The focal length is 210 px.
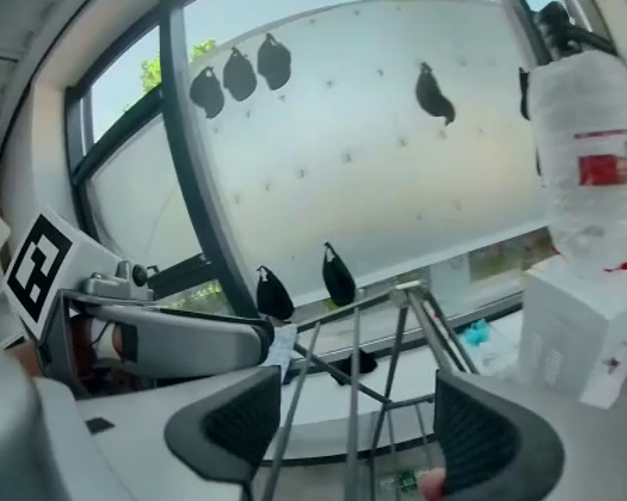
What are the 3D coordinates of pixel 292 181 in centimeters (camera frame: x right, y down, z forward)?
(-8.9, -27.7, 86.1)

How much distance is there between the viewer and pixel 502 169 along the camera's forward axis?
0.688 meters

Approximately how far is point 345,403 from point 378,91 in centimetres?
127.4

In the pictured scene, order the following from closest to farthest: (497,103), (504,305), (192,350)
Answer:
1. (192,350)
2. (497,103)
3. (504,305)

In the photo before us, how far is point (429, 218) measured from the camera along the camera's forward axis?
802mm

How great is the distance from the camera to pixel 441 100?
2.212 feet

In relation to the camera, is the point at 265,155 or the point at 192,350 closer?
the point at 192,350

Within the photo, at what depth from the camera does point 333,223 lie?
2.870ft

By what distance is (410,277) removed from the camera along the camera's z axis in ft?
2.944

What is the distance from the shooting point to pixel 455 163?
28.73 inches

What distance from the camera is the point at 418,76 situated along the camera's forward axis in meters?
0.670

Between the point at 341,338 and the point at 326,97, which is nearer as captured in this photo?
the point at 326,97

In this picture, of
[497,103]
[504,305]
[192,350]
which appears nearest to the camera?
[192,350]

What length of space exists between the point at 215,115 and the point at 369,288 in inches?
39.94

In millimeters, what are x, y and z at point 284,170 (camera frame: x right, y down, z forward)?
(-124, -322, 855)

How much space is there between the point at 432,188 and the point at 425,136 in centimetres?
21.5

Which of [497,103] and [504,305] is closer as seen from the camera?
[497,103]

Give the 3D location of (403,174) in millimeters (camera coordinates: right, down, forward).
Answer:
(348, -311, 781)

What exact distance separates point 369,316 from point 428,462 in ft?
2.469

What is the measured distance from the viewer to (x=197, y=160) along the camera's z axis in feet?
2.742

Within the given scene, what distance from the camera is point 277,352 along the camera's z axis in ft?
1.564

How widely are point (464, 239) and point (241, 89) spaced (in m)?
1.152

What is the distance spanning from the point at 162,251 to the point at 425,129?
1295 mm
